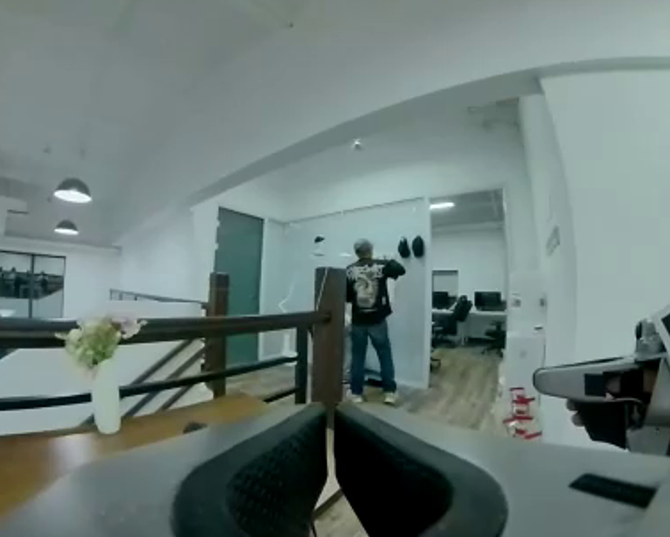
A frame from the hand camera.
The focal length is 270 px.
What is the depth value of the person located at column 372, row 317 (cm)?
275.4 centimetres
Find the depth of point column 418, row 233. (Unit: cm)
328.7 centimetres
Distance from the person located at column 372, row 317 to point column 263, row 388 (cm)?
154.8 centimetres
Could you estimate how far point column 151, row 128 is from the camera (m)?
3.296 metres
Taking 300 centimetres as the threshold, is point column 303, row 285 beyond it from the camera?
yep
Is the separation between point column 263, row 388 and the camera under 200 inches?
yep
